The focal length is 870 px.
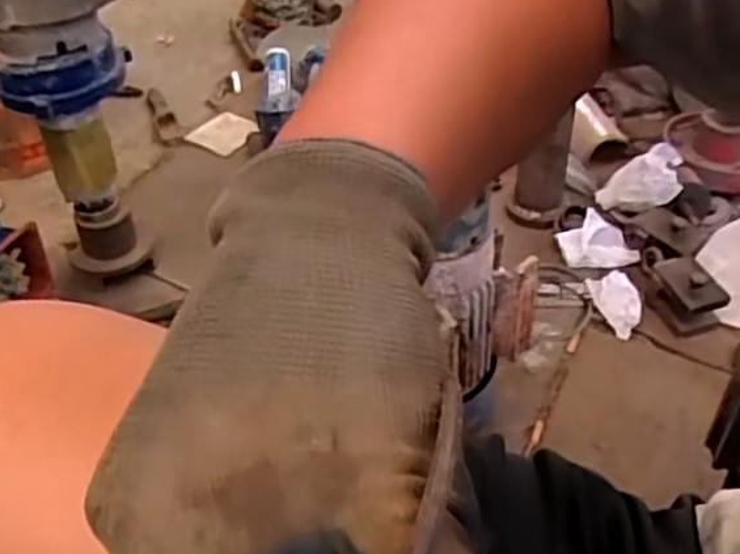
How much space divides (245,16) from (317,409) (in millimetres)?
2162

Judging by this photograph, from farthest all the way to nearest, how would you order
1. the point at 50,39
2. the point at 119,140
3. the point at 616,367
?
the point at 119,140, the point at 616,367, the point at 50,39

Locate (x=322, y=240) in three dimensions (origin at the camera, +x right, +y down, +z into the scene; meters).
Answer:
(-0.012, -0.009, 0.220)

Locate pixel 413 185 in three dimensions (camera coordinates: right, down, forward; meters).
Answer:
(0.012, -0.025, 0.238)

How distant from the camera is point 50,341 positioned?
384 millimetres

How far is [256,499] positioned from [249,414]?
0.019 metres

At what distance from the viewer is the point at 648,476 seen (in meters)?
1.070

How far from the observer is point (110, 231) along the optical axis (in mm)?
1323

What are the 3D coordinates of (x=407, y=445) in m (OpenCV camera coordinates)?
(0.009, 0.039, 0.201)

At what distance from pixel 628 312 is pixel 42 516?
3.288 ft

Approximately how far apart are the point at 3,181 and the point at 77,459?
137.8 cm

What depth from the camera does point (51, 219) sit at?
1486 millimetres

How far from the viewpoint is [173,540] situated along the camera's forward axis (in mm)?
195

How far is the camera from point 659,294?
123.3 centimetres

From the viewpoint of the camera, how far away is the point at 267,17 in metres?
2.182

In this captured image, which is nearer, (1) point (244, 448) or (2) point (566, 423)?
(1) point (244, 448)

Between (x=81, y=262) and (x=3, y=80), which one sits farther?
(x=81, y=262)

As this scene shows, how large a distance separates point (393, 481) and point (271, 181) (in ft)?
0.290

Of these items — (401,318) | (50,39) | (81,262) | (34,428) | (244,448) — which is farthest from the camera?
(81,262)

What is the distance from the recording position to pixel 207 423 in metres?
0.198

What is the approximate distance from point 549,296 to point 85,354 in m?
0.985

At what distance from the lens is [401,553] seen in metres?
0.185

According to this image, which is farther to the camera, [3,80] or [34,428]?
[3,80]
